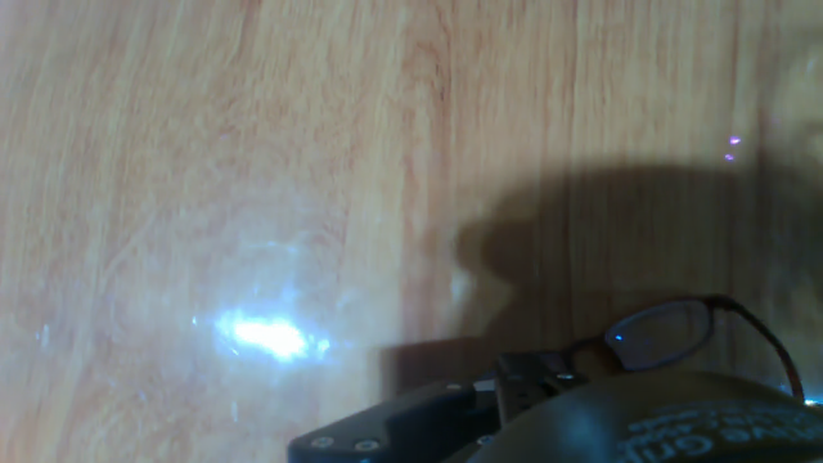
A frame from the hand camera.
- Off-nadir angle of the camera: 6°
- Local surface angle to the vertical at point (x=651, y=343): 90°
